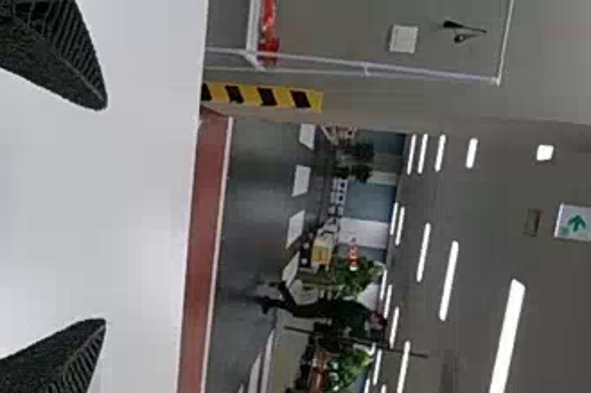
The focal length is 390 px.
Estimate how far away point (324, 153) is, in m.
9.882
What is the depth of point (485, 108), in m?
1.878
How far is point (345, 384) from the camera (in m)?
11.052
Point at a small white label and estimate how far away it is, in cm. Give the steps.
Position in the image: (573, 225)
Edges: (574, 240), (579, 206)
Apparent size = √((579 − 574)² + (240 − 206)²) = 34 px
Real size ≈ 23.4 cm
Distance = focal length × real size ÷ apparent size = 390 × 23.4 ÷ 34 = 268.4 cm
